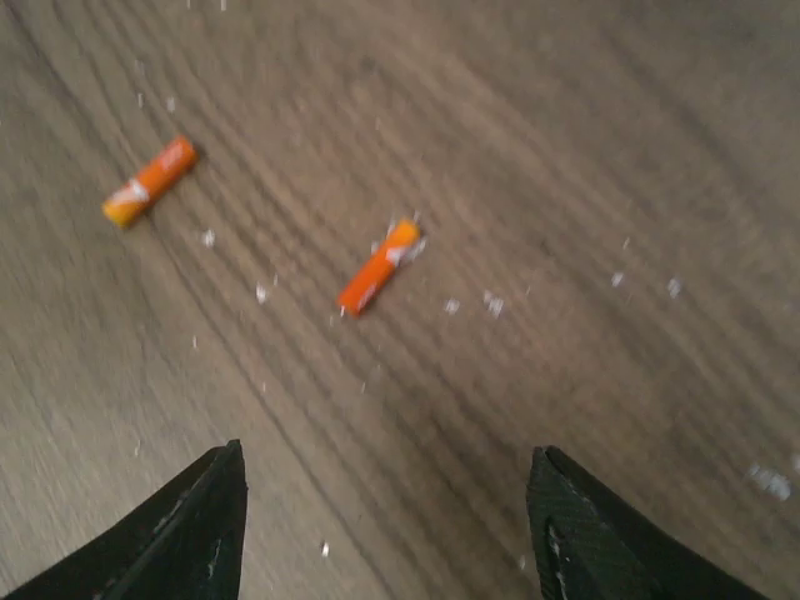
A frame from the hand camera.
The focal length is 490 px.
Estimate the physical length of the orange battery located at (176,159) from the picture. Approx. 0.043m
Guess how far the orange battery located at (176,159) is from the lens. Approx. 0.197m
